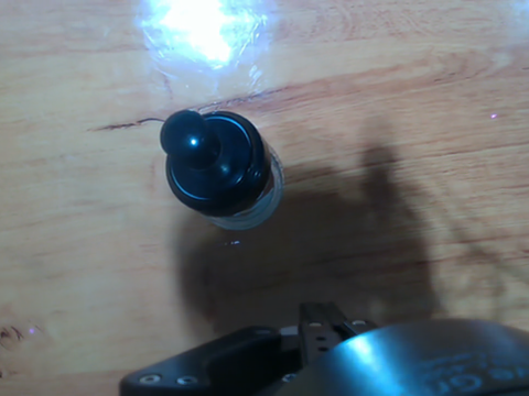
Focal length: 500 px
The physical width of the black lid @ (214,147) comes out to 61 mm.
